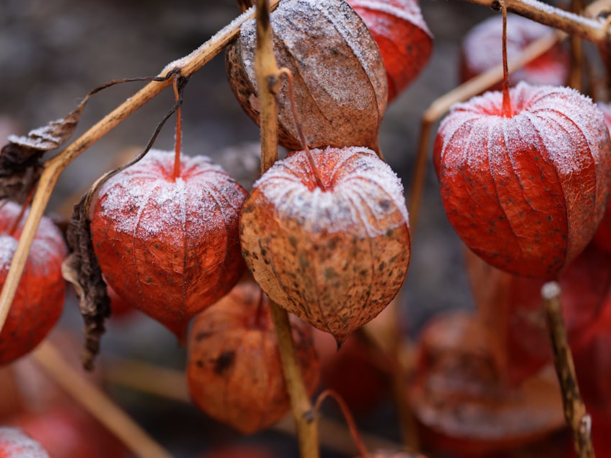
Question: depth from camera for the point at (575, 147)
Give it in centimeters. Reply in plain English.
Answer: From where the picture was taken, the point at (575, 147) is about 31.1 cm away.

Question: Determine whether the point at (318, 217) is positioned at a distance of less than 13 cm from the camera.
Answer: No.

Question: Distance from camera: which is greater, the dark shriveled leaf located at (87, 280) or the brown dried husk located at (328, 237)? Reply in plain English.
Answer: Between the dark shriveled leaf located at (87, 280) and the brown dried husk located at (328, 237), the greater distance from the camera belongs to the dark shriveled leaf.

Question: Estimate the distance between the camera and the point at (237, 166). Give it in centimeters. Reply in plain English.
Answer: The depth of the point at (237, 166) is 38.8 cm.

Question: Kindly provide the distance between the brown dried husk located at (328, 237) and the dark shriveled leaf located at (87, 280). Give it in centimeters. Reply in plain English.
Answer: Between the brown dried husk located at (328, 237) and the dark shriveled leaf located at (87, 280), the distance is 8.3 cm.

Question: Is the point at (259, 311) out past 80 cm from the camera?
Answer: No.

